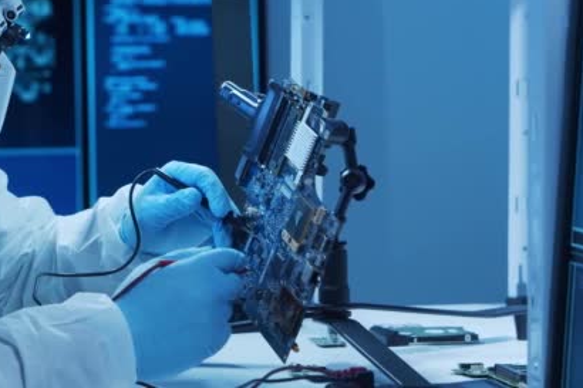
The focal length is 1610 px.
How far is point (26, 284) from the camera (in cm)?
185.6
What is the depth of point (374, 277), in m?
2.75
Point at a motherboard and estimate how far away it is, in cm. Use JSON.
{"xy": [289, 203], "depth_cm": 148.5}
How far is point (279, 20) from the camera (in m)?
2.89
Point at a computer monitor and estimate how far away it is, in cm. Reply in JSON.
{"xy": [155, 43], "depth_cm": 289.0}
